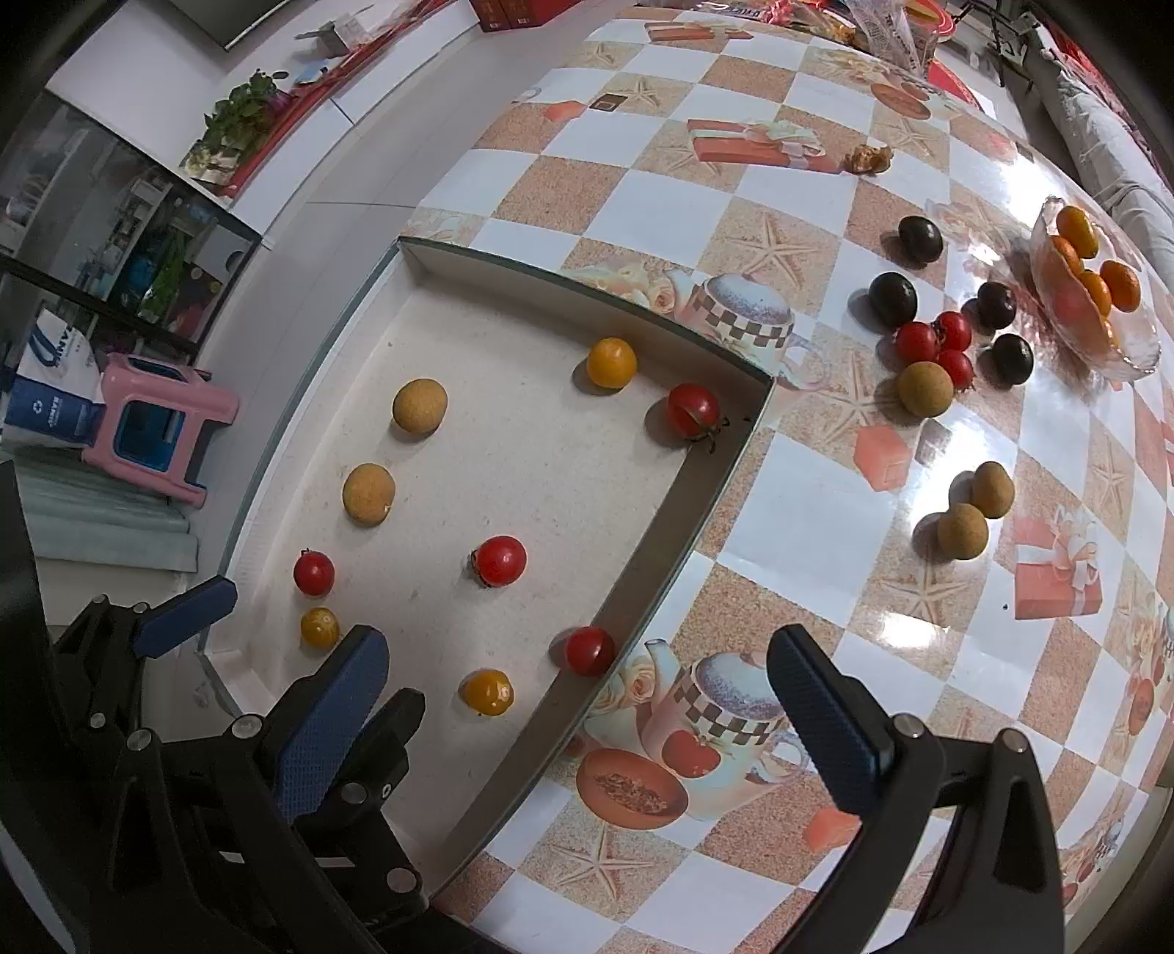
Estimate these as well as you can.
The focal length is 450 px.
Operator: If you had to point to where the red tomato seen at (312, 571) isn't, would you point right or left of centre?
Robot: Right
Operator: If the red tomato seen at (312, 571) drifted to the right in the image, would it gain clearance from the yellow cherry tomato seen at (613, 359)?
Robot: No
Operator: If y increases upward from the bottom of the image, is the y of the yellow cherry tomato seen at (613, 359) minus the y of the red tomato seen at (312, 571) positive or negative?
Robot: Positive
